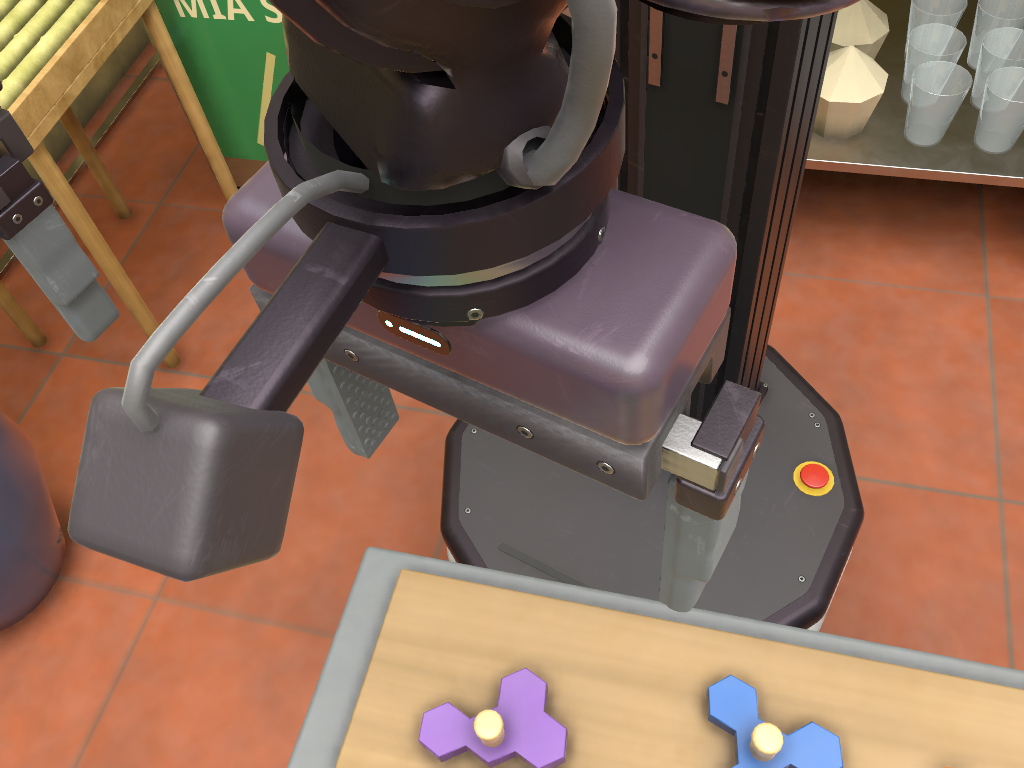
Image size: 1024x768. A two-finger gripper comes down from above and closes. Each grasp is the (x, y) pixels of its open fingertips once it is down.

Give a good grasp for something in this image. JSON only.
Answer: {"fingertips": [[790, 469], [838, 486]]}

